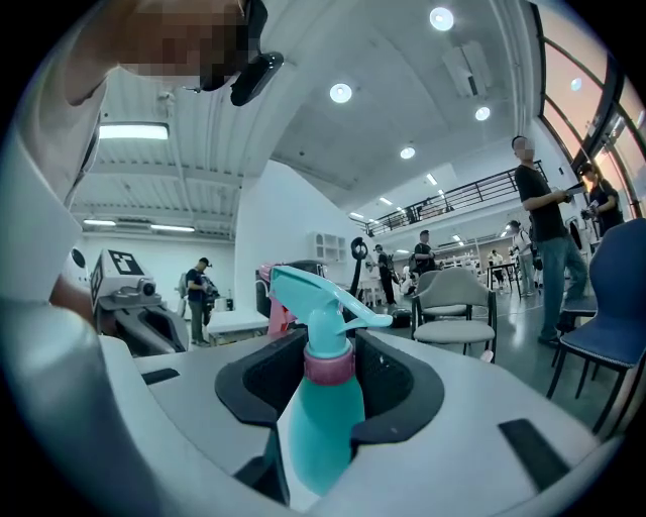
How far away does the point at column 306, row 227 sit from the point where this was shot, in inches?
132.9 in
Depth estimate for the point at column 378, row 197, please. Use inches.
269.4 in
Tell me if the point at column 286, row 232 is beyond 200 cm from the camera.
yes
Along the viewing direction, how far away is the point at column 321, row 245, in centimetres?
332.3 cm
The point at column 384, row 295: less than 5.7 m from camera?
yes
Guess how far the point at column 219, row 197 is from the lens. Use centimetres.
265.7 cm
